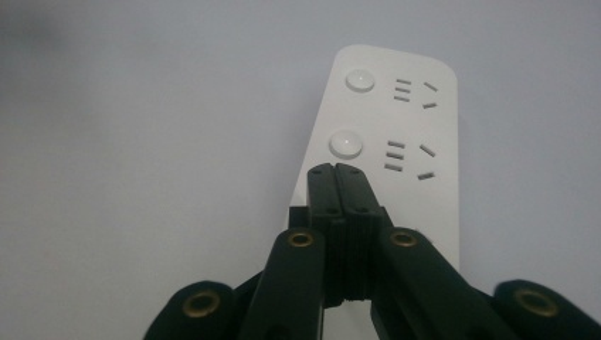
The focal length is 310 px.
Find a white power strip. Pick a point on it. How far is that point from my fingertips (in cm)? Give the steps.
Where the fingertips would meet: pixel (324, 187), depth ≈ 11.2 cm
White power strip: pixel (384, 129), depth ≈ 14.6 cm
Forward = object depth - fingertip depth = 14.6 - 11.2 = 3.4 cm
Right of the fingertips ≈ 3.1 cm
Down from the fingertips ≈ -2.6 cm
Straight-line distance = √(forward² + right² + down²) = √(3.4² + 3.1² + (-2.6)²) = 5.3 cm
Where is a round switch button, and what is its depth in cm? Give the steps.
Location: (345, 142)
Edge pixels: (329, 145), (362, 145)
Apparent span = 362 - 329 = 33 px
True span ≈ 1.5 cm
Depth = focal length × true span / apparent span = 310 × 1.5 / 33 = 14.1 cm
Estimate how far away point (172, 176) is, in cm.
16.6
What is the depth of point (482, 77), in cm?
21.6
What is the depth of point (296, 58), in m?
0.219
